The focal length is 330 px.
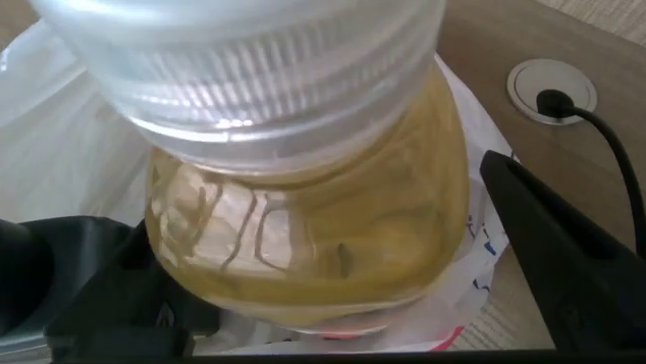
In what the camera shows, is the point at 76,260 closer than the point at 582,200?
Yes

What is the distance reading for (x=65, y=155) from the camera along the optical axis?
0.183 metres

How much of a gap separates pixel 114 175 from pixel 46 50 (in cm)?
7.3

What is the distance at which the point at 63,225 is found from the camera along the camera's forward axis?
0.094 metres

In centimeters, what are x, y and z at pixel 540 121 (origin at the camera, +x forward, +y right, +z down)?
(21.2, 14.0, -3.9)

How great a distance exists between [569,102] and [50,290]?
27.3cm

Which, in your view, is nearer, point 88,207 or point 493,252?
point 493,252

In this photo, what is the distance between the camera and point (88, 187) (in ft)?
0.637

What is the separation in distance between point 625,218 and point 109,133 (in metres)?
0.299

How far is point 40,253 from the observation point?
3.41 inches

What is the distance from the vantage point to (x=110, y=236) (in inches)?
3.89

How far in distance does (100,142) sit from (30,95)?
0.038 metres

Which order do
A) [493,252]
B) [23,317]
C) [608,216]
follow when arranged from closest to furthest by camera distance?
1. [23,317]
2. [493,252]
3. [608,216]

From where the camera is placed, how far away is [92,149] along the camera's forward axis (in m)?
0.190

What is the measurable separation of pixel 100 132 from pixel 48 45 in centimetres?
4.9

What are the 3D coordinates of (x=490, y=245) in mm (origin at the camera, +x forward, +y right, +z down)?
(136, 69, 26)

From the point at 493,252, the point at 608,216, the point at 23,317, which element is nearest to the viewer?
the point at 23,317

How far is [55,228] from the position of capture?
9.3 cm

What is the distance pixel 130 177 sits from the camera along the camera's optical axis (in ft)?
0.659

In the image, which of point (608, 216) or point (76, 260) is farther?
point (608, 216)

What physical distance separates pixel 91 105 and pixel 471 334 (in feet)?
0.780

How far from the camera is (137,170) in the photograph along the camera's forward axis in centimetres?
20.2

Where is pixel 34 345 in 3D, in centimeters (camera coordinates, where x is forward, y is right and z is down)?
(8.3, -7.3, 4.1)
